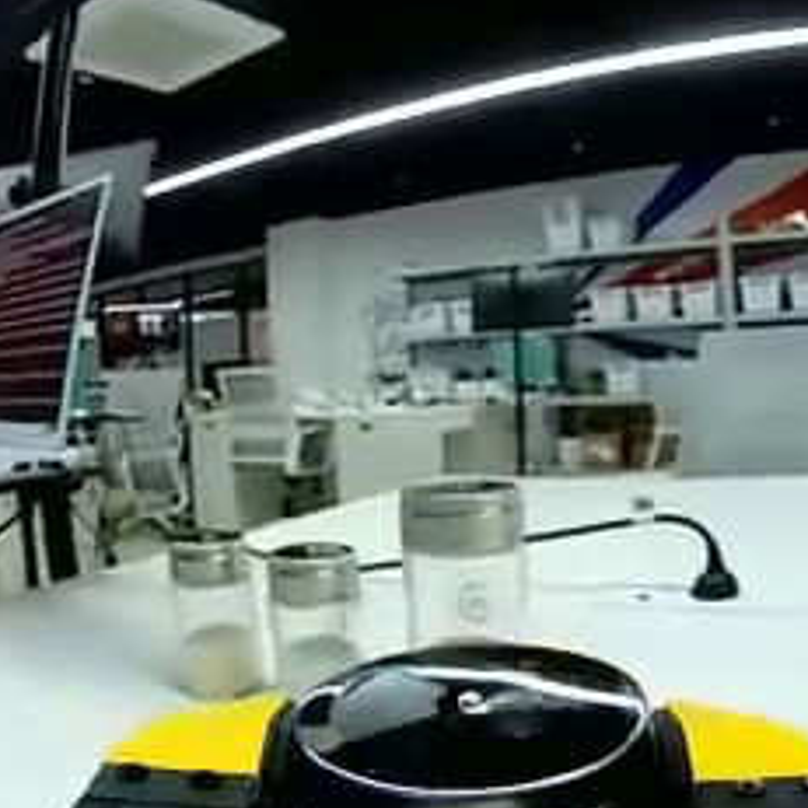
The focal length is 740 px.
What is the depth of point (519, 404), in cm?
401.7
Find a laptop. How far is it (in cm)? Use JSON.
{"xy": [15, 292], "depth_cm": 62.8}
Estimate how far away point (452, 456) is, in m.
4.08
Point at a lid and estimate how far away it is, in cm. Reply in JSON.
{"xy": [473, 778], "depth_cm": 8.5}
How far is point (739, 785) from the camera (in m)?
0.08
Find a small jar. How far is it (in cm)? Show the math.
Position in the image: (459, 519)
Edges: (404, 563), (522, 563)
Size in pixels = 522 − 404 = 118 px
Actual size ≈ 5.2 cm
Distance from the camera = focal length × actual size ÷ size in pixels = 740 × 5.2 ÷ 118 = 32.6 cm
